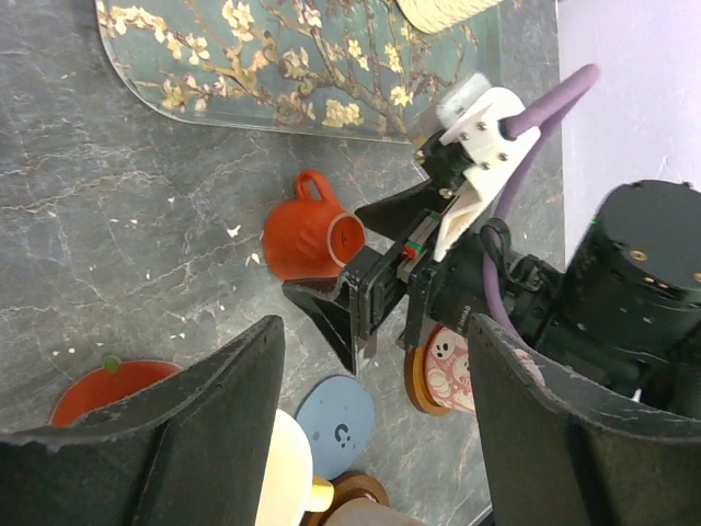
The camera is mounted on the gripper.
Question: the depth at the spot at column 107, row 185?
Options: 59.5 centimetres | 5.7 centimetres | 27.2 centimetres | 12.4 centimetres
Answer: 27.2 centimetres

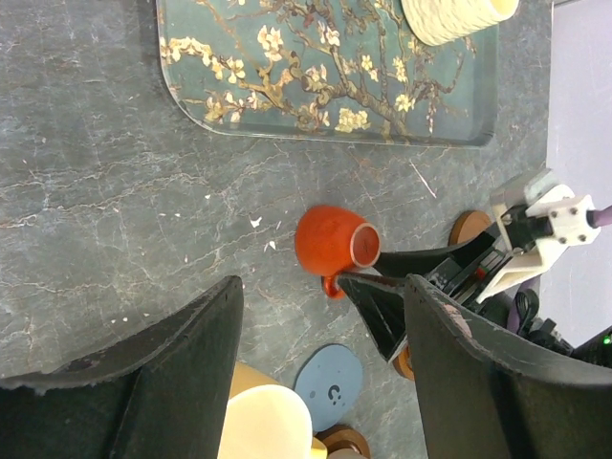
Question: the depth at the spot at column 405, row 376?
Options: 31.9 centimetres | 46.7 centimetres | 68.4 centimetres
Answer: 46.7 centimetres

